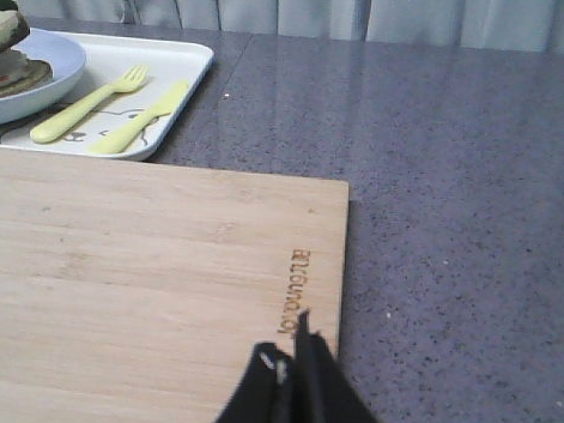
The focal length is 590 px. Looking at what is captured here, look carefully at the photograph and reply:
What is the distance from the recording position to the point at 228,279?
308 millimetres

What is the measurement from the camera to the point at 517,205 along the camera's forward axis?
0.416 m

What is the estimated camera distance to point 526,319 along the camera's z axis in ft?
1.037

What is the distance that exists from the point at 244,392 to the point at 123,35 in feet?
2.256

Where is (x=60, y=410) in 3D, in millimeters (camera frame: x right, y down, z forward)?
(-89, 80, 238)

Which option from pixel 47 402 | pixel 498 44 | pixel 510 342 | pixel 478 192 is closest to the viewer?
pixel 47 402

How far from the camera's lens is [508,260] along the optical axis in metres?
0.359

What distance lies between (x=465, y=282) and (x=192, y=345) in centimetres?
16.5

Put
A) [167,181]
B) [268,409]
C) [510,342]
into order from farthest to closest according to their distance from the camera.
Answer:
[167,181] → [510,342] → [268,409]

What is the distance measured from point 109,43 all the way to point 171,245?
39.7 cm

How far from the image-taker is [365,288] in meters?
0.332

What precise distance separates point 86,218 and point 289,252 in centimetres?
12.3

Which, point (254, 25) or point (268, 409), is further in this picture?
point (254, 25)

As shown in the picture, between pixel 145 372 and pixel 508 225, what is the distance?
0.845 ft

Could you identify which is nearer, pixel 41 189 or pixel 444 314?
pixel 444 314

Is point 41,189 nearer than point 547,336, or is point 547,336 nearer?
point 547,336

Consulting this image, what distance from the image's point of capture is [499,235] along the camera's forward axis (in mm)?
383

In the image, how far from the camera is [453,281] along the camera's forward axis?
1.120ft

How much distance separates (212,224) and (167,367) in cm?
11.2

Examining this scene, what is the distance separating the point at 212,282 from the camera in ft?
1.007

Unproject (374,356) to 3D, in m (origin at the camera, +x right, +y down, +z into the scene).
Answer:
(0.045, 0.071, 0.288)

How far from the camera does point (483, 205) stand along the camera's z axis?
16.30 inches

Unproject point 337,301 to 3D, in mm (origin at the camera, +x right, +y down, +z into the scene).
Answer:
(28, 46, 298)
